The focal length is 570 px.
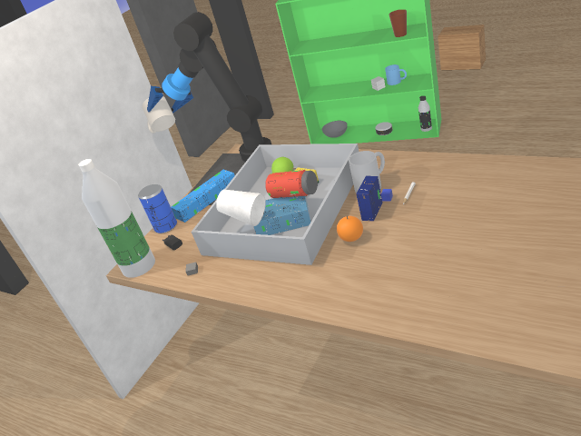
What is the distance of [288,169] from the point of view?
1567 mm

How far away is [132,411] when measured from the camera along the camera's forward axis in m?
1.89

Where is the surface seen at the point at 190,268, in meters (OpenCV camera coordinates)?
(-0.239, 0.120, 1.361)

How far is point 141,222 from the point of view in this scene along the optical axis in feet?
6.32

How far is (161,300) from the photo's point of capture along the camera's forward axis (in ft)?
6.73

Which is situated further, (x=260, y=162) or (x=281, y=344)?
(x=281, y=344)

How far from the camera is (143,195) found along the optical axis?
148.2cm

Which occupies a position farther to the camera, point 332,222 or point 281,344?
point 281,344

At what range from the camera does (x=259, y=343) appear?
1.99 metres

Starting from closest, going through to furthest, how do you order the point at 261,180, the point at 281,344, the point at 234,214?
the point at 234,214
the point at 261,180
the point at 281,344

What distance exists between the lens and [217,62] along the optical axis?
1.59 meters

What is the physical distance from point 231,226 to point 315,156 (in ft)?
1.04

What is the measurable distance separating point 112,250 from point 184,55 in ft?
1.99

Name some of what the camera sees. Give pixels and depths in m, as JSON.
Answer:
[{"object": "mug", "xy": [365, 169], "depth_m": 1.408}, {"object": "box", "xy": [283, 215], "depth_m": 1.381}]

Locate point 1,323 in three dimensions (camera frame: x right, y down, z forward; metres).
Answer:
(-1.245, 0.455, 2.446)

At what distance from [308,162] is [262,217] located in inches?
11.69

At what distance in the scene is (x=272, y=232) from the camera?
55.41 inches

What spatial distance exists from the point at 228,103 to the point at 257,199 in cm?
40.5
